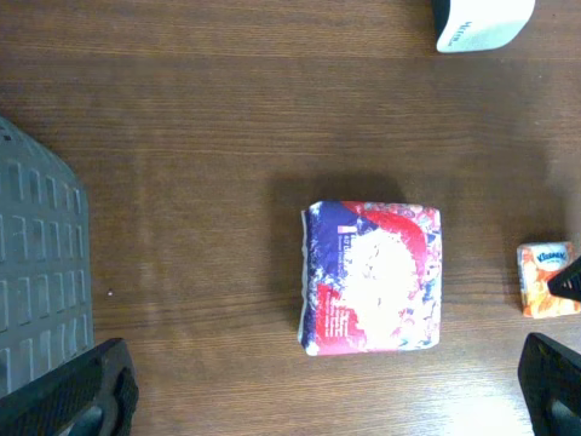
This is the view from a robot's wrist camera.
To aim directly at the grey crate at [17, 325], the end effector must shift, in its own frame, down.
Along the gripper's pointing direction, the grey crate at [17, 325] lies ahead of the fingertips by 0.107m.
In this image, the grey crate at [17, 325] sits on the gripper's left.
